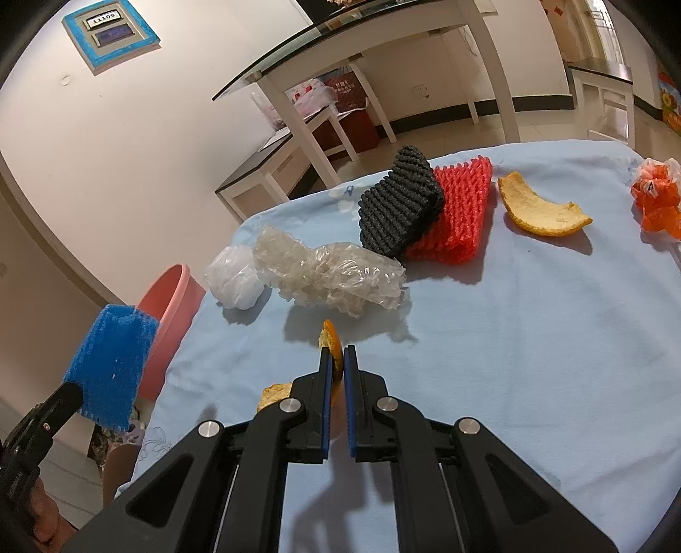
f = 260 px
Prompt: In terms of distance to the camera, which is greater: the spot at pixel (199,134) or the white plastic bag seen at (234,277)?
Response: the spot at pixel (199,134)

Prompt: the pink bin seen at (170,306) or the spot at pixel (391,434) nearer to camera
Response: the spot at pixel (391,434)

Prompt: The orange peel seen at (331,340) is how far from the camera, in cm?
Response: 12.2 centimetres

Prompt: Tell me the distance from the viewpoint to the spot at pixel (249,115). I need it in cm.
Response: 124.5 centimetres

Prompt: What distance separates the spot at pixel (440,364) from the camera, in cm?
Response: 12.7 centimetres

